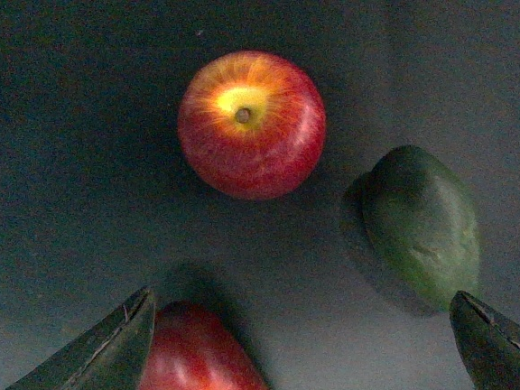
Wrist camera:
Input: Sweeping across the image from its left edge, which of the green fruit @ [422, 226] or the apple would the gripper draw level with first?
[A] the apple
[B] the green fruit
Output: [A]
Input: A puck slides from the green fruit @ [422, 226] horizontally toward the right border of the image. Will it go over the image's central vertical line?
[A] yes
[B] no
Output: [B]
